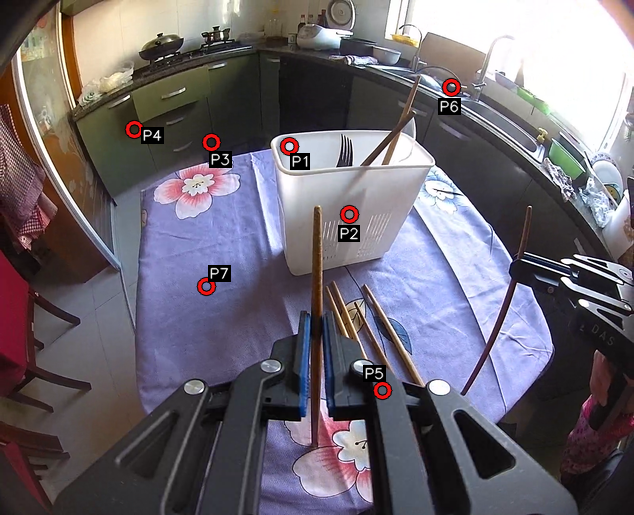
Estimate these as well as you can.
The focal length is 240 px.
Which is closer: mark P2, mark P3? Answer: mark P2
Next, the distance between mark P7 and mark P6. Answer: 1217 millimetres
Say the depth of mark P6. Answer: 771 millimetres
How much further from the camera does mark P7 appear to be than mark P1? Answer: 78 millimetres
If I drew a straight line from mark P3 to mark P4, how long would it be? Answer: 612 millimetres
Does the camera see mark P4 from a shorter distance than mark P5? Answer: no
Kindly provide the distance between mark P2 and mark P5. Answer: 176 millimetres
